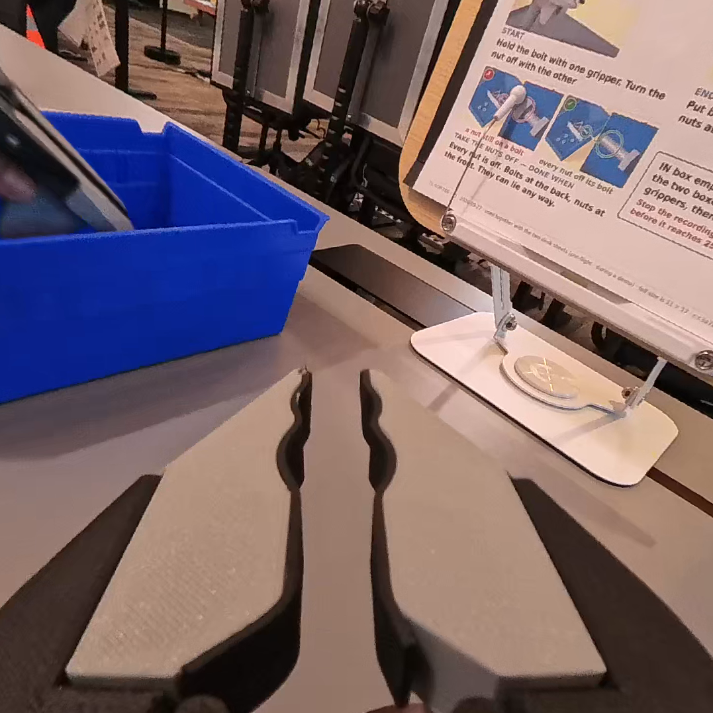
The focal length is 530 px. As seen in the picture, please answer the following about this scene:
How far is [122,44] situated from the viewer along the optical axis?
4050mm

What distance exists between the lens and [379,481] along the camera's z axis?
10.7 cm

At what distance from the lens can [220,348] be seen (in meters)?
0.41

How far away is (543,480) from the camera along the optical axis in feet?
1.24

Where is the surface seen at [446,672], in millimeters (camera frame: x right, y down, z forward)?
(11, 40, 62)

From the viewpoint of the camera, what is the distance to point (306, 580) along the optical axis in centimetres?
25.3

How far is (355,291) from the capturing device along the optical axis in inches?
22.99

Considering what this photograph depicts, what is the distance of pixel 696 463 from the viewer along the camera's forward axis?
0.46m

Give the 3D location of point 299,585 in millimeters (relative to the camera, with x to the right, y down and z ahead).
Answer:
(-8, 34, 72)

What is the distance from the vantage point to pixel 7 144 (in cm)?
27.6

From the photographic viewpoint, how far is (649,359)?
1671mm
